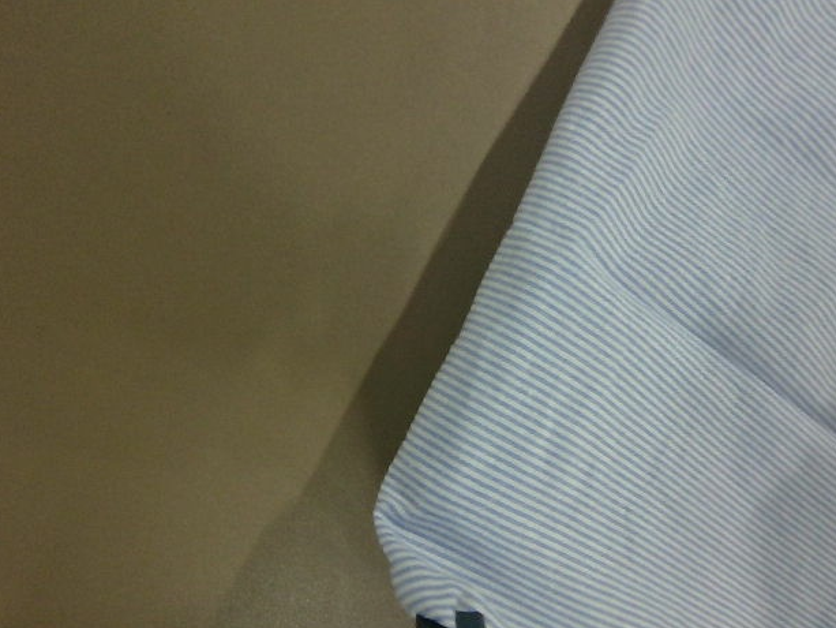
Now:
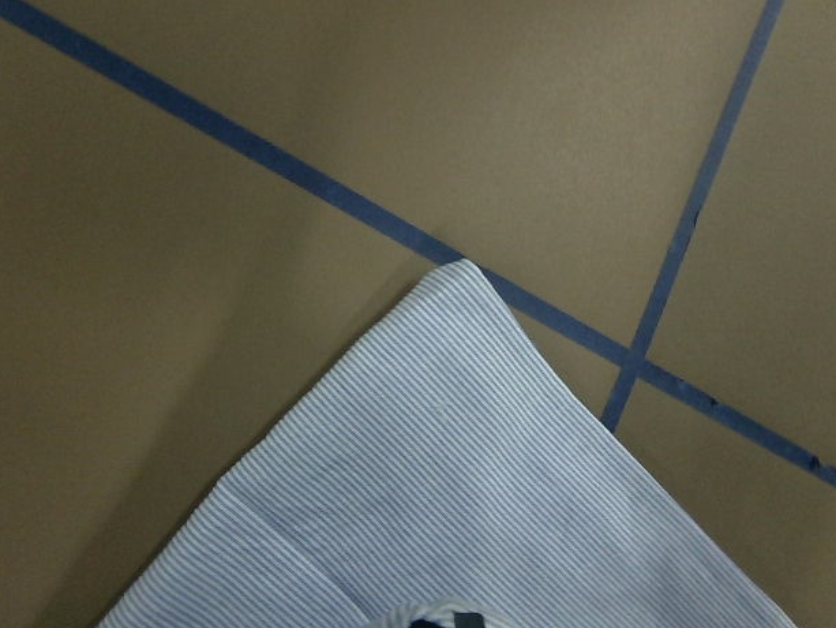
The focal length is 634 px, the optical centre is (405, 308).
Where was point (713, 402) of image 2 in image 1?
out of view
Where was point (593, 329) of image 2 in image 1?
out of view
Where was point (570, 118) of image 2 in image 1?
out of view
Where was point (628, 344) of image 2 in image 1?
out of view
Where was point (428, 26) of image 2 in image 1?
out of view
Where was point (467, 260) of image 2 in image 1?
out of view
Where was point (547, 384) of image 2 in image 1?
out of view
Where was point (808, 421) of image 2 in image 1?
out of view
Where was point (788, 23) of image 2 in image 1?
out of view
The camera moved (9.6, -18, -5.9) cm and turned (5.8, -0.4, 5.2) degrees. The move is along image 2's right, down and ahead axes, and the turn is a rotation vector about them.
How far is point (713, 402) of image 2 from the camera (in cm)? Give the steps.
Match in image 1: out of view, so can't triangulate
Depth by eye ≈ 32.1 cm
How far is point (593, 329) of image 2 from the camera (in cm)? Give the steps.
Match in image 1: out of view, so can't triangulate
Depth by eye ≈ 30.3 cm
